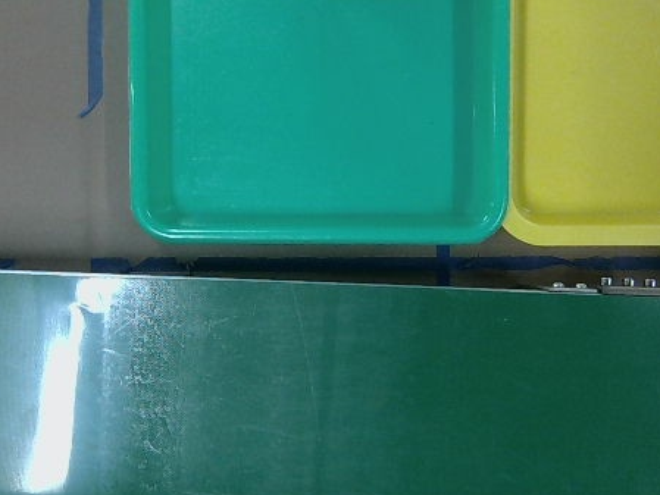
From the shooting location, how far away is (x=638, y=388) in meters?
0.413

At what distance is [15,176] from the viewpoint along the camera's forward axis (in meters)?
0.492

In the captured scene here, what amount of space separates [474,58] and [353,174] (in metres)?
0.116

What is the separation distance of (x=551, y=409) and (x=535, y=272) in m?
0.109

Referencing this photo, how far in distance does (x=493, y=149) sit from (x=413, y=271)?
0.333ft

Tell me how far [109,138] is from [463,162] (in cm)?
24.7

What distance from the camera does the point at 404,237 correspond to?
1.494 ft

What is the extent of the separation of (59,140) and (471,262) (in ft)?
0.984

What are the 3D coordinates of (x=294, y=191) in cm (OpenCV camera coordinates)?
(-2.4, -3.9, 48.4)

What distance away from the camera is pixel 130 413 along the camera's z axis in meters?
0.422

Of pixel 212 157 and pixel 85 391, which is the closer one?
pixel 85 391

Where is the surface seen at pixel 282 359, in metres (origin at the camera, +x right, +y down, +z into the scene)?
(-0.029, 0.069, 0.419)

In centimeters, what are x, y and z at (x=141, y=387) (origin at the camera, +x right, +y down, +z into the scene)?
(-11.4, 8.5, 42.2)

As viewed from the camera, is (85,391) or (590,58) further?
(590,58)

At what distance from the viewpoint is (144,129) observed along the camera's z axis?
1.537 ft

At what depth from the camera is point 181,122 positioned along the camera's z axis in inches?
19.13

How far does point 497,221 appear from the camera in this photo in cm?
45.1

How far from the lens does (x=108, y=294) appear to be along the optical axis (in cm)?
42.2

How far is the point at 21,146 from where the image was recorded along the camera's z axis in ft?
1.614

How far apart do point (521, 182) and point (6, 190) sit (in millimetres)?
359

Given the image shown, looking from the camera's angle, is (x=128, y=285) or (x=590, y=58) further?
(x=590, y=58)
